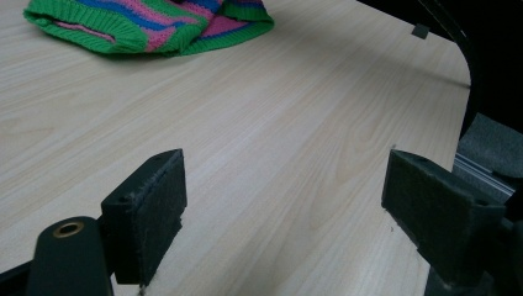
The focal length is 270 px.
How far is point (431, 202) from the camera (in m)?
0.076
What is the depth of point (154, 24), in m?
0.245
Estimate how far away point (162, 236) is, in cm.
7.4
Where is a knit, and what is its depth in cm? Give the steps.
Position in the image: (173, 27)
Opposite edges: (40, 27), (271, 27)
Size in pixels = 271 - 40 = 231 px
True size ≈ 22.1 cm
Distance from the camera = focal length × true size / size in pixels = 270 × 22.1 / 231 = 25.8 cm
